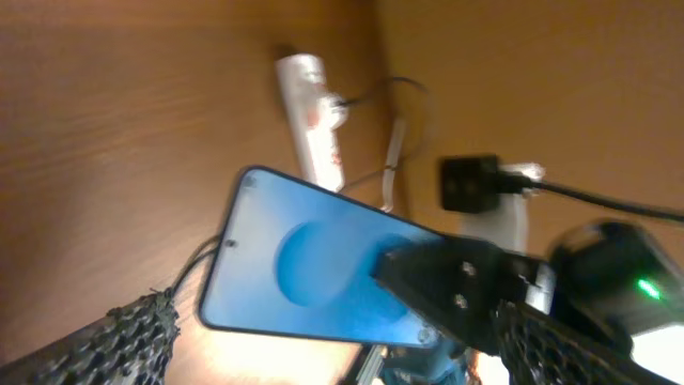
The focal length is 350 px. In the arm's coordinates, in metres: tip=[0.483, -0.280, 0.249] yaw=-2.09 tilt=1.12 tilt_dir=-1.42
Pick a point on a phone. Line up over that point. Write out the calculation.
Phone: pixel (291, 287)
Spot straight below the gripper: (6, 267)
Offset right in the picture ≈ 0.051 m
Offset up in the picture ≈ -0.002 m
Picture right, in the arm's axes = (cos(yaw), sin(yaw)) = (cos(-2.09), sin(-2.09)) = (-0.496, -0.868)
Picture up, in the arm's axes = (-sin(yaw), cos(yaw)) = (0.868, -0.496)
Move = offset right × picture right + offset up × picture up = 0.051 × (-0.496, -0.868) + (-0.002) × (0.868, -0.496) = (-0.027, -0.043) m
Target = tip + move = (0.483, -0.280) + (-0.027, -0.043) = (0.456, -0.323) m
Distance to move = √((-0.027)² + (-0.043)²) = 0.051 m
Lined up to begin with (within 0.02 m)? 0.051 ≥ 0.02, so no
